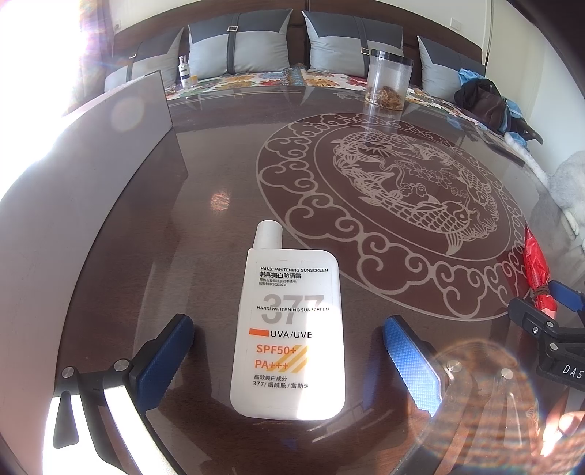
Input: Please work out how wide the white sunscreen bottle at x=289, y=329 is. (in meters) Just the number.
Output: 0.048
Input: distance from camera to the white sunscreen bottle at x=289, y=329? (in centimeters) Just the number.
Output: 9.6
